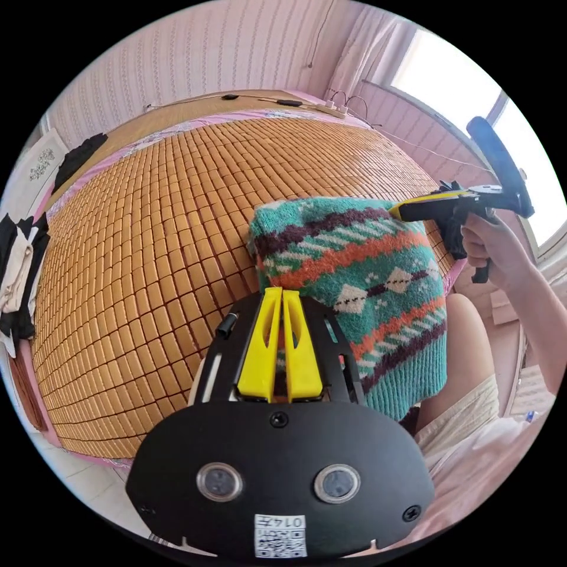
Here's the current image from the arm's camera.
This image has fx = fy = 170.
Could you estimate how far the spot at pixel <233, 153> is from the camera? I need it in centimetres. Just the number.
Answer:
35.0
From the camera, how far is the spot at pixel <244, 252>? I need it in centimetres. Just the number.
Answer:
26.0
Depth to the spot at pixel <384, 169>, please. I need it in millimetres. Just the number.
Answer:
472
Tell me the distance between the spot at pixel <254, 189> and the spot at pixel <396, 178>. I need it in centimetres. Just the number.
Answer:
54.2
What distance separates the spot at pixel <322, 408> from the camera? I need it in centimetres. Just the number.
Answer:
4.9
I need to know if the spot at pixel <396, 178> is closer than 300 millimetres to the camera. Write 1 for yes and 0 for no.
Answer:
0
